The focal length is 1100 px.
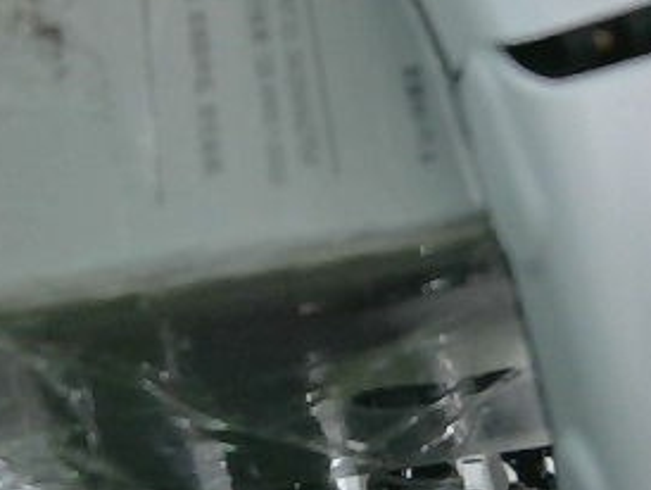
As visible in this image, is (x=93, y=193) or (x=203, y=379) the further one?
(x=203, y=379)

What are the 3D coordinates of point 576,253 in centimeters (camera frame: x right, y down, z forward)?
(1.7, 0.1, 7.7)

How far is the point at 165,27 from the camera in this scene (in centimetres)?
9.4

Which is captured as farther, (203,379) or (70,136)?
(203,379)

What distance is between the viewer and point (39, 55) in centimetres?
9.4

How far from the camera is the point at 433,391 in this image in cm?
12.9

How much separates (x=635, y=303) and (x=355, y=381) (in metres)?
0.050

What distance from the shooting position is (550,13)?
80 mm

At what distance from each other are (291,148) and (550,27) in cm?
2.3

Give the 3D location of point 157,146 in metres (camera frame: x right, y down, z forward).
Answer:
(-0.014, -0.008, 0.091)

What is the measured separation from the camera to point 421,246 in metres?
0.088

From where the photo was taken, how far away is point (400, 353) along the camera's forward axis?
0.113 m

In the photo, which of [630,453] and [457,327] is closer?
[630,453]

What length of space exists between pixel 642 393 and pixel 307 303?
3.2cm

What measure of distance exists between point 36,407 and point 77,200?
3.3 centimetres

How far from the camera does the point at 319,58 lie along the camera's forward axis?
9.2cm

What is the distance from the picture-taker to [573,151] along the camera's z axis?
0.258 feet

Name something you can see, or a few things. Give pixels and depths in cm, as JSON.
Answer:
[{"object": "box", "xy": [53, 32], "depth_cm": 9.5}]
